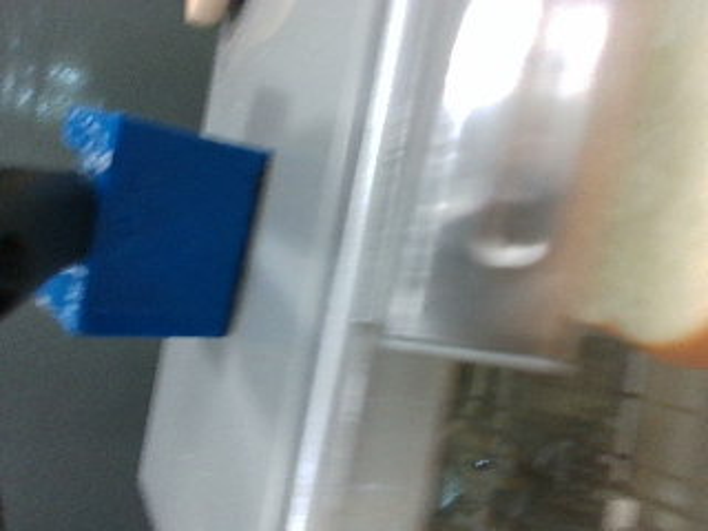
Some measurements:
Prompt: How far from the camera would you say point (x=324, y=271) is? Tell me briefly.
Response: It's 13.0 centimetres away.

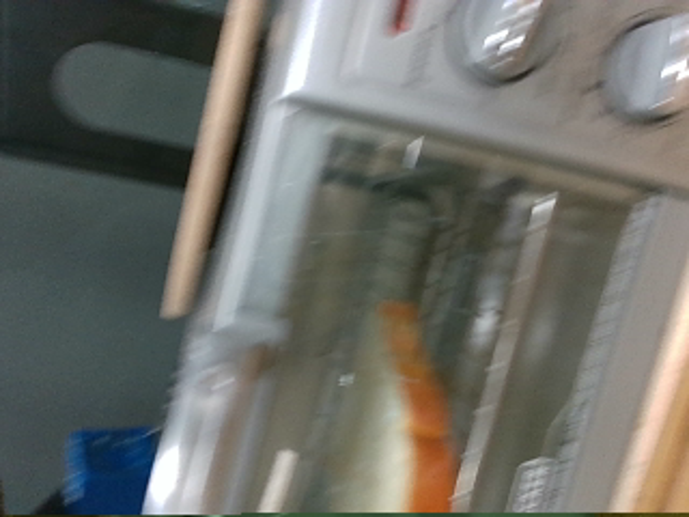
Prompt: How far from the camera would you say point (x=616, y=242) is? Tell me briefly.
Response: It's 27.7 centimetres away.

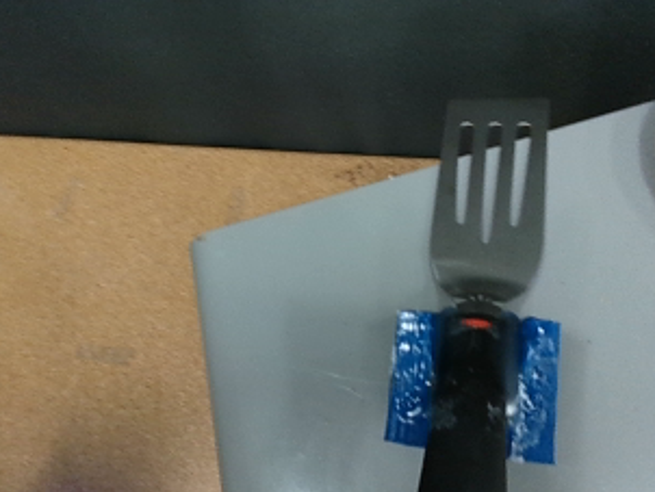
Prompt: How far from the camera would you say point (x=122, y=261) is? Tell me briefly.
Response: It's 58.3 centimetres away.

